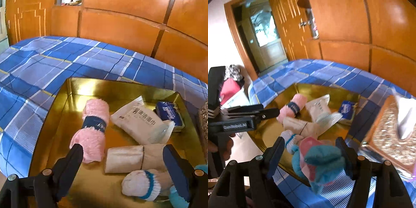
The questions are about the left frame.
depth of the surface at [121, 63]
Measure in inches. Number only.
17.7
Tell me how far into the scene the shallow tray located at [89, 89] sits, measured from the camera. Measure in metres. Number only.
0.311
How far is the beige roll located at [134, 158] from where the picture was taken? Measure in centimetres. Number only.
19.1
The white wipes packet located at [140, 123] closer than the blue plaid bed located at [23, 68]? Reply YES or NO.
YES
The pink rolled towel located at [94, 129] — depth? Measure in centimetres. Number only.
20.7
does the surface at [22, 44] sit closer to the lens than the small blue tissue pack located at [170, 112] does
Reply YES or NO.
NO
